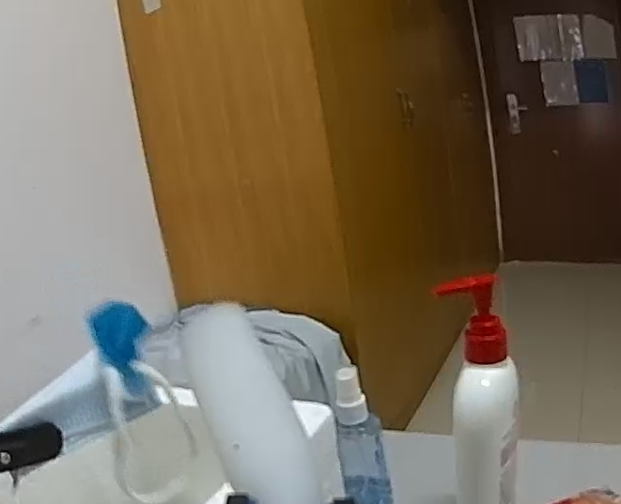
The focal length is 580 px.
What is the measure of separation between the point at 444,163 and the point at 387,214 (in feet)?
2.719

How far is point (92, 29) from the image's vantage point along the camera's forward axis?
1495 millimetres

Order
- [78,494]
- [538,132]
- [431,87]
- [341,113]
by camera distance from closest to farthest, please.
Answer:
[78,494] < [341,113] < [431,87] < [538,132]

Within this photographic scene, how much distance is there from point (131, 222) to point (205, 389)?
5.142 feet

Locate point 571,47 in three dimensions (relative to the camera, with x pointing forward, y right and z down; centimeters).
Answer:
(325.8, 164.0, -137.5)

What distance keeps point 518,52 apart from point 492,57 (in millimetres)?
175

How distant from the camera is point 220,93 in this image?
152.3 cm

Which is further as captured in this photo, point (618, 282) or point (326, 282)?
point (618, 282)

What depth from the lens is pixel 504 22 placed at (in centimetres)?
341.1

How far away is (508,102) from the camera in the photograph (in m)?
3.542

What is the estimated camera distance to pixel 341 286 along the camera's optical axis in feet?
4.985

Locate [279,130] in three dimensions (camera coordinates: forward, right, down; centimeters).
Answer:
(147.6, -7.8, -31.7)

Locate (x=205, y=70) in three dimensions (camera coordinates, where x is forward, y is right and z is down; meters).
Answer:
(1.521, -0.281, -0.509)

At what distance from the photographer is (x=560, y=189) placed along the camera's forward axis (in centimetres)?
352.1

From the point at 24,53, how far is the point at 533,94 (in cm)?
308.7

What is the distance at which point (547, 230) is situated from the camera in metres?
3.625

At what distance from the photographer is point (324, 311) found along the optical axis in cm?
156.1

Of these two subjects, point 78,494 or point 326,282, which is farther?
point 326,282

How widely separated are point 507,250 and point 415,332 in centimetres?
200.9

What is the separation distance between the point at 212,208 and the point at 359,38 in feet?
2.242

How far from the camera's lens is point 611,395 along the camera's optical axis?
1904mm

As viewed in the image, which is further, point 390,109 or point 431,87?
point 431,87

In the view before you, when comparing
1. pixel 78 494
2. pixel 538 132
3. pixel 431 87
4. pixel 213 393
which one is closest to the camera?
pixel 213 393
